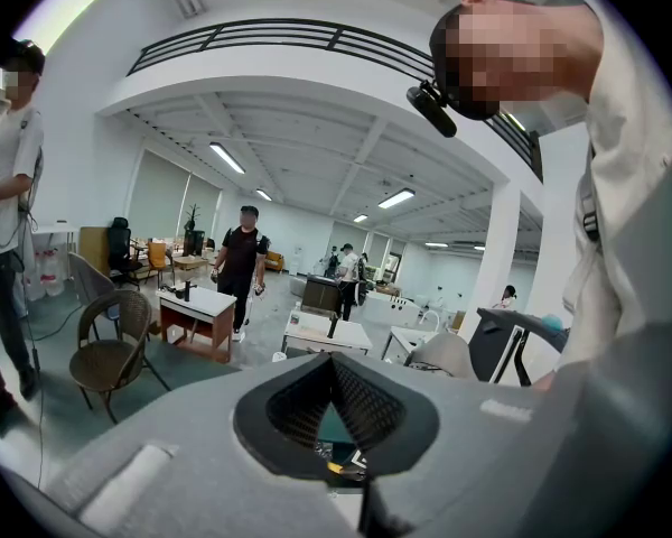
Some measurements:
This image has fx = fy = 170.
<question>Depth estimate for pixel <230, 216>, please. Use feet.</question>
<answer>15.5 feet.</answer>
<question>Where along the depth axis is pixel <345, 203>, counting from the camera? Use feet.</question>
<answer>15.2 feet.</answer>
<question>I want to know how far pixel <351, 170> is from pixel <428, 270>. Use feet.</question>
<answer>11.6 feet.</answer>
<question>Pick the farther one: pixel <428, 270> or pixel <175, 265>.</question>
<answer>Pixel <428, 270>.</answer>
<question>depth check: pixel <446, 234> beyond pixel <351, 170>? Answer yes or no.</question>
<answer>Yes.</answer>
<question>What's the as-the-crow-flies distance from pixel <175, 265> to pixel <446, 234>? Use feet.</question>
<answer>22.5 feet.</answer>
<question>Along the viewing direction, how far away is pixel <197, 164>? Use feet.</question>
<answer>10.3 feet.</answer>
